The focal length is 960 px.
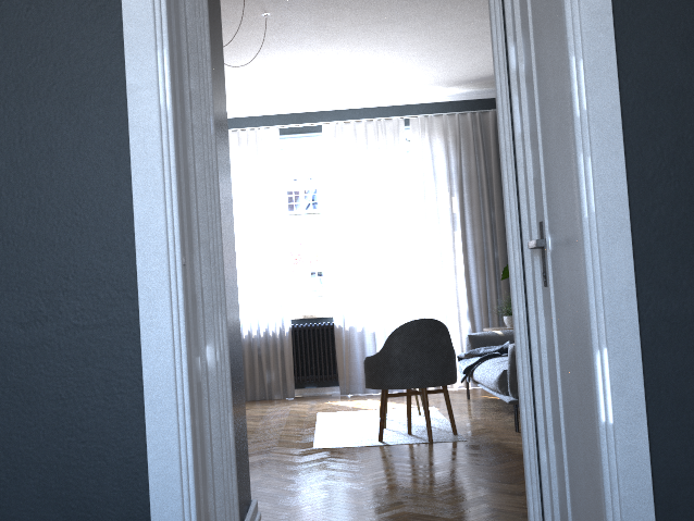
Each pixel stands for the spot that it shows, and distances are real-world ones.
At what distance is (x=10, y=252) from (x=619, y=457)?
1535 mm

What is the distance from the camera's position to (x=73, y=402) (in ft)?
7.59

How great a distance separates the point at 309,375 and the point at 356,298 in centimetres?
92

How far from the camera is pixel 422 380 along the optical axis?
20.9 feet

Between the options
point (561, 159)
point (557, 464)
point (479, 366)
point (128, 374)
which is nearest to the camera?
point (128, 374)

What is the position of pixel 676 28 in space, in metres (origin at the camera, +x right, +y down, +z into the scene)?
(0.78, -0.55, 2.37)

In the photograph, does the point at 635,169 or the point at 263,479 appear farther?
the point at 263,479

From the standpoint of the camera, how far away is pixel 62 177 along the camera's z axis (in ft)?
7.66

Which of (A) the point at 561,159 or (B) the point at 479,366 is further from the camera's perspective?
(B) the point at 479,366

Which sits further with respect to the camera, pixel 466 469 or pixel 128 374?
pixel 466 469

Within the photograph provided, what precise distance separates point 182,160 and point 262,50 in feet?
15.8

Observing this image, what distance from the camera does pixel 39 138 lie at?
7.67 feet

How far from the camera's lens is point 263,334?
9779mm

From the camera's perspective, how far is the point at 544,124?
304 centimetres

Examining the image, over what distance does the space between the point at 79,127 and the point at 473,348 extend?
6.63 meters

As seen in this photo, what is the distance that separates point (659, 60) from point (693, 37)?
10 centimetres

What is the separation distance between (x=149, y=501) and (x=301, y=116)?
803cm

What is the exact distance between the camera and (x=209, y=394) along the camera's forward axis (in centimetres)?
322

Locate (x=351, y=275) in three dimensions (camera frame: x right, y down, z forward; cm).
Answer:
(5, 15, 980)

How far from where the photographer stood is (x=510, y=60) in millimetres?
3281

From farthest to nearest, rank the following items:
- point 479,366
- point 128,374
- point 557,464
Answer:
point 479,366
point 557,464
point 128,374

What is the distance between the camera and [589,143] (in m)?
2.34

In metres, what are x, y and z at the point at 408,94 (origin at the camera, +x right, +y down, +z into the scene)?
(0.62, -1.69, 9.84)
